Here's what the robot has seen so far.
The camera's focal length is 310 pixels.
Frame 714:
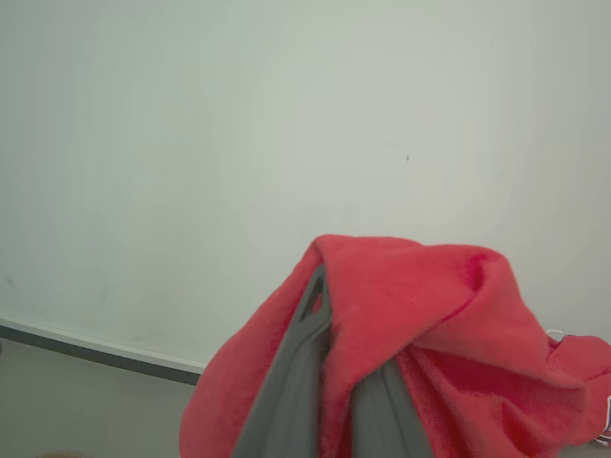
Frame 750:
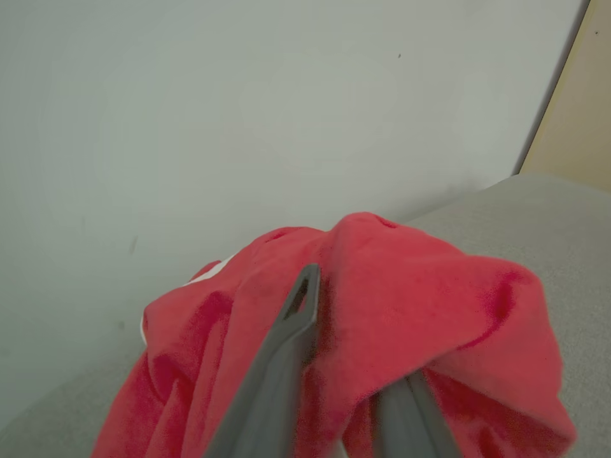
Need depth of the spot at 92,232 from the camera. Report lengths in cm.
29.9

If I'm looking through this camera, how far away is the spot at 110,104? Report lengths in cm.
26.4

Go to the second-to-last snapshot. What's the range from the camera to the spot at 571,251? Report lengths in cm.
49.8

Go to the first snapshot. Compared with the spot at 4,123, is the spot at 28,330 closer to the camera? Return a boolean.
False

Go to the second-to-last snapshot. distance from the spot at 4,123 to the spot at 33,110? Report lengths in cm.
8.6

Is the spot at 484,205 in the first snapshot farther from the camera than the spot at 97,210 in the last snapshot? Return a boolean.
True

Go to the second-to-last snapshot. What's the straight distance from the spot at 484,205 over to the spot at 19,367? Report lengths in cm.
111.0

